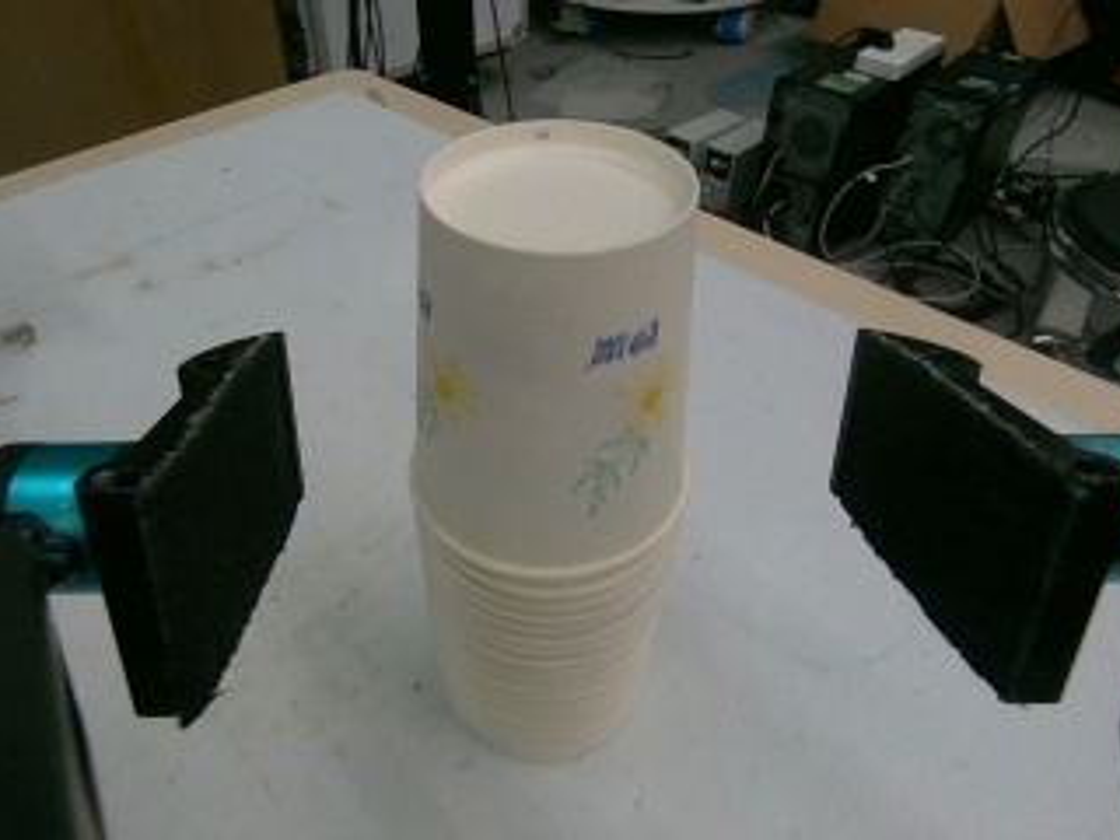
Operator: In the real world, how wide is the uppermost cup? In cm, please.
Robot: 5.4
Operator: How long is the uppermost cup physically? In cm, please.
Robot: 9.6
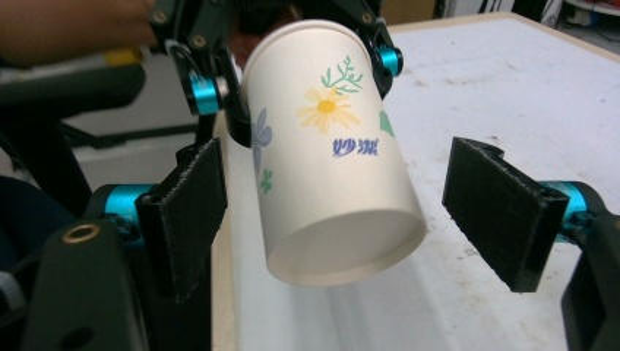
Operator: In the real world, how wide is the paper cup? In cm, please.
Robot: 4.8
Operator: How long is the paper cup physically? In cm, please.
Robot: 9.6
